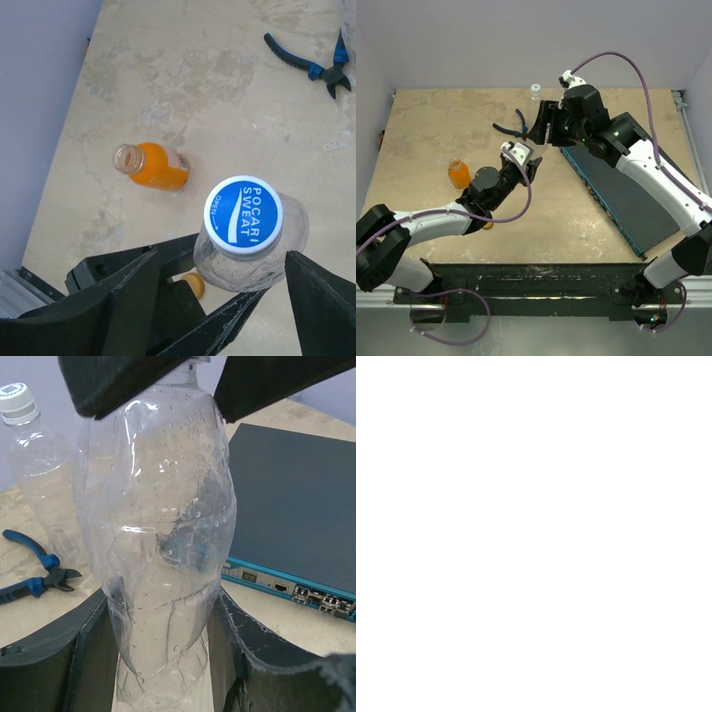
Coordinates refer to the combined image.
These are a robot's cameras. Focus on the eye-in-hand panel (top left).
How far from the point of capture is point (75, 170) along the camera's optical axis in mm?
668

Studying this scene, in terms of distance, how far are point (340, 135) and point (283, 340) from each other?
27.2cm

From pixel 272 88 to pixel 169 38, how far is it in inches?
9.10

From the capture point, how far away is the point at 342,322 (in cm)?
7.4

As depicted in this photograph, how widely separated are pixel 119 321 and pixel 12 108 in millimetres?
659

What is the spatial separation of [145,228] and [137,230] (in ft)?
0.058

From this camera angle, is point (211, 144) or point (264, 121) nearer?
point (264, 121)

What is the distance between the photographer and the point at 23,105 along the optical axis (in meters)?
0.670

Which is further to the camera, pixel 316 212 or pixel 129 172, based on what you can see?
pixel 129 172

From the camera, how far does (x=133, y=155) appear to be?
16.98 inches

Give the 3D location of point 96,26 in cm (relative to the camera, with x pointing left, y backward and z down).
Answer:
(16.8, -70.5, -31.6)

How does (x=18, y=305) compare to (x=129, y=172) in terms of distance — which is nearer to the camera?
(x=129, y=172)

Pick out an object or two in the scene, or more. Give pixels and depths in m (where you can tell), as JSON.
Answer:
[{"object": "flat orange-brown cap", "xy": [193, 283]}, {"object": "squat orange bottle", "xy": [153, 165], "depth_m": 0.446}, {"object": "blue cap", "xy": [242, 214], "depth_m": 0.116}]

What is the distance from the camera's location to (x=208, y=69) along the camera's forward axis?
522 millimetres

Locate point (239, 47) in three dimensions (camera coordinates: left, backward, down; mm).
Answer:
(-97, -493, -204)

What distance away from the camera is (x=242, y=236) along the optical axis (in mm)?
114

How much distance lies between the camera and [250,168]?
0.452 meters

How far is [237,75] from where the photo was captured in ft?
1.601
